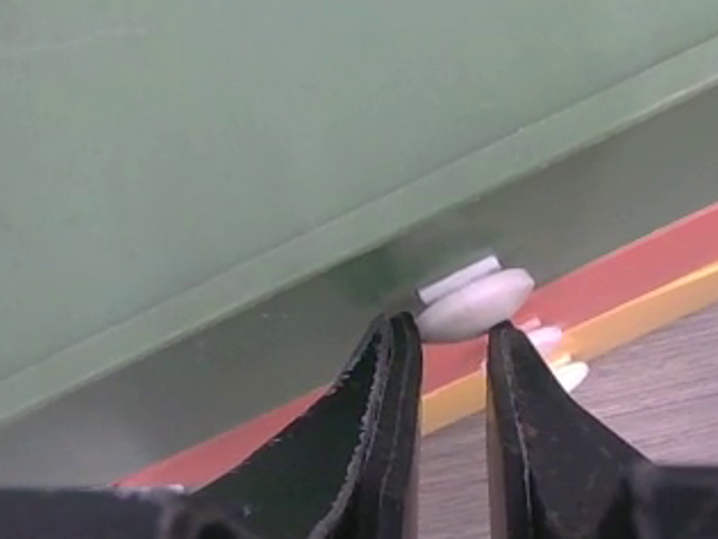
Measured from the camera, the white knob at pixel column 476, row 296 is 14.1 centimeters away.
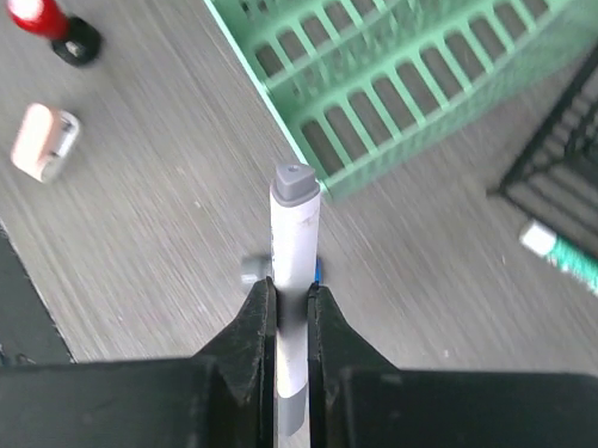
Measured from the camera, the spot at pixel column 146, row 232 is 42.1 centimeters away.
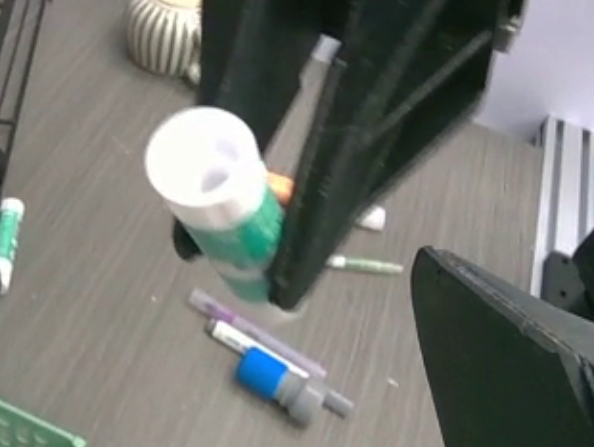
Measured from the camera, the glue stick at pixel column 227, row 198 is 13.2 centimeters away.
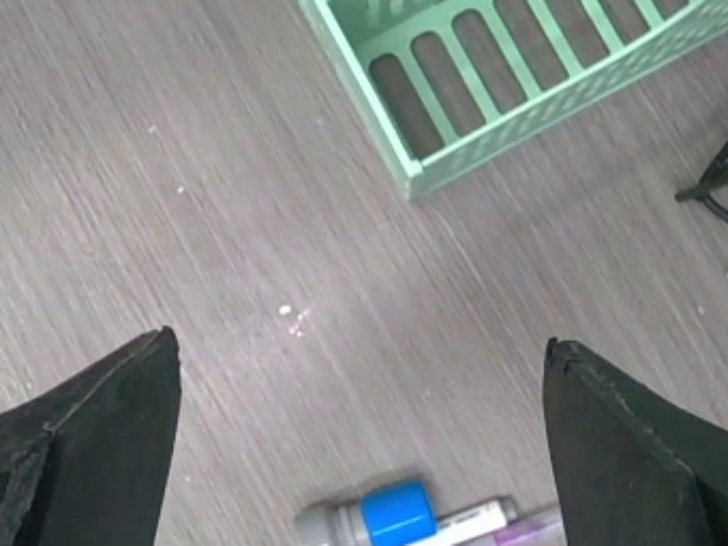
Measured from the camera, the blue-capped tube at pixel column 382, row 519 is 38.7 centimeters away.
